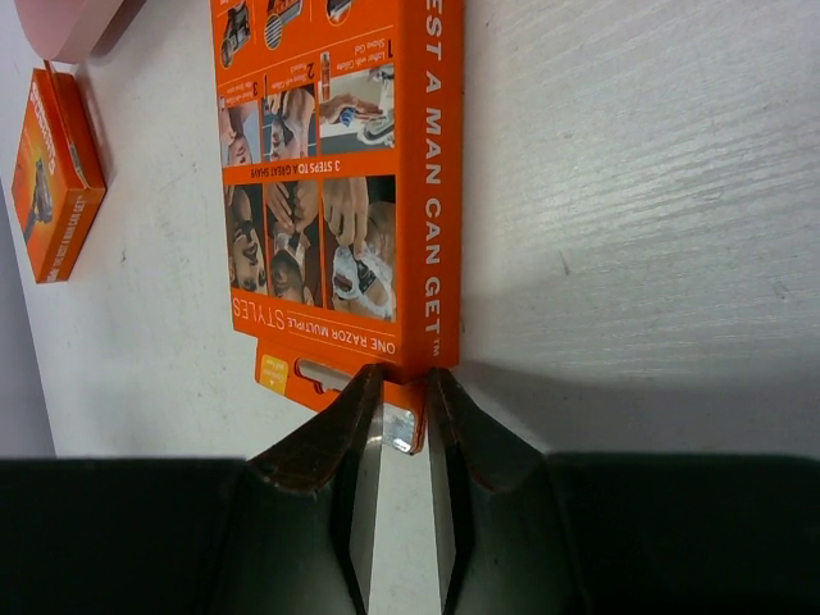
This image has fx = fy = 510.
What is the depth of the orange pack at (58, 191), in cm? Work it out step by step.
Real span ≈ 13.4 cm
Endpoints: (30, 90), (77, 257)
Apparent span = √((77 - 30)² + (257 - 90)²) = 173 px
Distance = focal length × real span / apparent span = 510 × 13.4 / 173 = 39.5 cm
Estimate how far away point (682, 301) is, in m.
0.109
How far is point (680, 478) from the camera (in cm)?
3.3
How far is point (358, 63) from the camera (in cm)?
13.4
